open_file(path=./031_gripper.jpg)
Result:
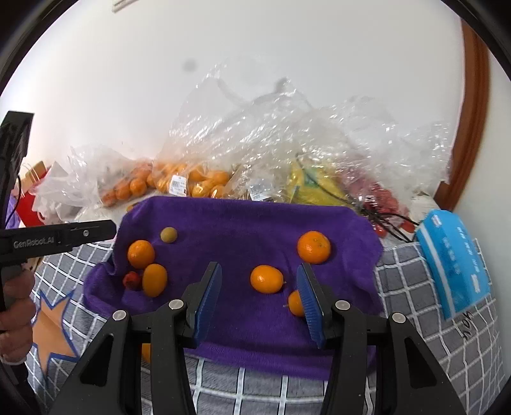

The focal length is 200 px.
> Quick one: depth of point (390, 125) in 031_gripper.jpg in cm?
About 18.9 cm.
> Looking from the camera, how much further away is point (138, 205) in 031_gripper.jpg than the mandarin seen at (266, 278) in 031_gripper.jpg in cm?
Approximately 9.0 cm.
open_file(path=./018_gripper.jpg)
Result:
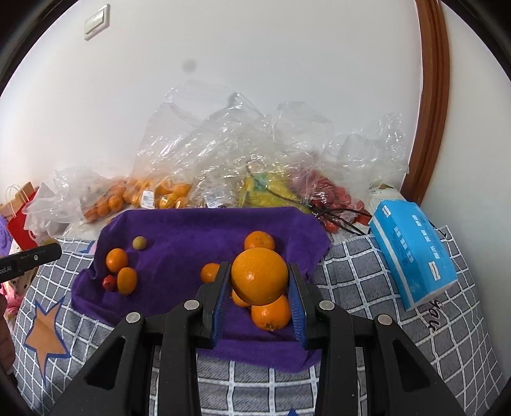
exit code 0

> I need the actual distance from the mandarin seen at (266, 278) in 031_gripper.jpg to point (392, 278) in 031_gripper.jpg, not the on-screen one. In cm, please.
They're about 17.2 cm apart.
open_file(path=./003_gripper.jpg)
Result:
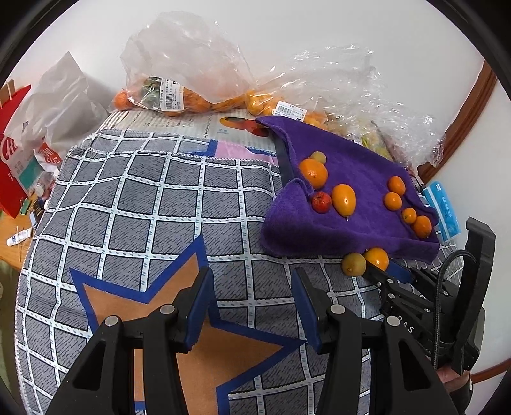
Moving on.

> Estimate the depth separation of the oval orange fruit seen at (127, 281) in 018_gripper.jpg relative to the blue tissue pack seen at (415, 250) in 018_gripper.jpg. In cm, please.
My estimate is 3.4 cm.
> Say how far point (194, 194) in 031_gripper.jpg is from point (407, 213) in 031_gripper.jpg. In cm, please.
It comes to 37.7 cm.
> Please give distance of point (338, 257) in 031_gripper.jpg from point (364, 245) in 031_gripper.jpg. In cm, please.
Estimated: 3.8 cm.
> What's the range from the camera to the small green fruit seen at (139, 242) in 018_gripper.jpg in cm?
It's 28.5 cm away.
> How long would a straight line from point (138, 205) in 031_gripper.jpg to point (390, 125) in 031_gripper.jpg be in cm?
About 39.9 cm.
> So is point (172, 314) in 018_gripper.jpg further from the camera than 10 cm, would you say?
No
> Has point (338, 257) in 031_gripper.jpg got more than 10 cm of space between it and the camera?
Yes
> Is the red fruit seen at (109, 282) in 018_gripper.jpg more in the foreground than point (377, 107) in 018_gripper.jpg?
Yes
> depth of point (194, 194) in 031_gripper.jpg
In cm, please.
Somewhere near 32.7 cm.
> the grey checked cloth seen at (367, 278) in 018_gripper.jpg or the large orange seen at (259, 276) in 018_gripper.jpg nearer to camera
I'd say the large orange.
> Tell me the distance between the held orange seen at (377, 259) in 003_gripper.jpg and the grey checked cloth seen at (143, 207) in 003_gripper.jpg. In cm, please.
Around 25.2 cm, point to point.
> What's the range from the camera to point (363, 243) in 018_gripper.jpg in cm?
Looks like 26.6 cm.
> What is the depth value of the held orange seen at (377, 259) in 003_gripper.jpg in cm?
Depth: 18.8 cm.
